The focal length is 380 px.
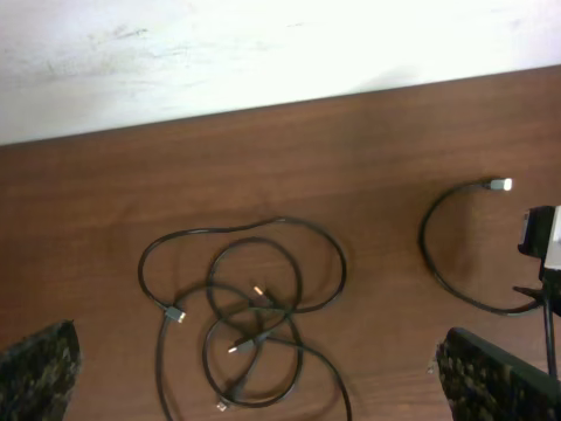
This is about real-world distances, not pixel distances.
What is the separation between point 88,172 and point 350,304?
417 millimetres

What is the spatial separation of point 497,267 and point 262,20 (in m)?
0.409

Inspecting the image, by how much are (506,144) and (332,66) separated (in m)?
0.265

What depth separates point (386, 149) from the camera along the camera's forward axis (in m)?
0.538

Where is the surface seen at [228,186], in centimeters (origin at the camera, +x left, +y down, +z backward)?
(7.3, -3.4, -53.3)

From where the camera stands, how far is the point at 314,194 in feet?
1.715

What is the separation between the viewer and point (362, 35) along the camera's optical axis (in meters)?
0.457

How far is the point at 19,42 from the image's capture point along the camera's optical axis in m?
0.401

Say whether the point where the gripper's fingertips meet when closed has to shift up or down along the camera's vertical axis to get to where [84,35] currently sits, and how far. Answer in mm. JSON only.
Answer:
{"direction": "up", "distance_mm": 225}

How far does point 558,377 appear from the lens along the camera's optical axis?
0.439m

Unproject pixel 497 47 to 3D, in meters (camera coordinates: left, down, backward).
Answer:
(-0.287, -0.216, -0.509)

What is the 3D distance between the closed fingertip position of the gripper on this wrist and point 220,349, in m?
0.401

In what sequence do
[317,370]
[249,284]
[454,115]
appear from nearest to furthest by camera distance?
[317,370] → [249,284] → [454,115]

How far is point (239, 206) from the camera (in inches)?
20.57

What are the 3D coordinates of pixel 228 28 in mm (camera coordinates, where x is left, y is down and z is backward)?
(58, -203, -421)

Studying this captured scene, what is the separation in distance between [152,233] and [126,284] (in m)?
0.076

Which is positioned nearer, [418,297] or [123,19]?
[123,19]

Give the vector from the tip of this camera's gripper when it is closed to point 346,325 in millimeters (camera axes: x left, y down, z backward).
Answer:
(-85, 107, -372)

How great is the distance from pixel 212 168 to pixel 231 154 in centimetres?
3.5

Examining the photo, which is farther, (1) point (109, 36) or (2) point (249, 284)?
(2) point (249, 284)

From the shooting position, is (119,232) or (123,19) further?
(119,232)

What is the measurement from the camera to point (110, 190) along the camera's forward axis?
1.772 ft

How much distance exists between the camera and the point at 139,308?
48.6 cm

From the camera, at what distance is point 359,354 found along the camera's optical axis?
456 mm

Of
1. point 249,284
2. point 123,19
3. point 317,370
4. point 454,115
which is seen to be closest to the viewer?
point 123,19

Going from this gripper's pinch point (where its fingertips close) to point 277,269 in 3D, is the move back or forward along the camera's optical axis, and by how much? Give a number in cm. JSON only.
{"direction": "forward", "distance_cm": 39.7}

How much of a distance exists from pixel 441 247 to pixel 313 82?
0.916 ft
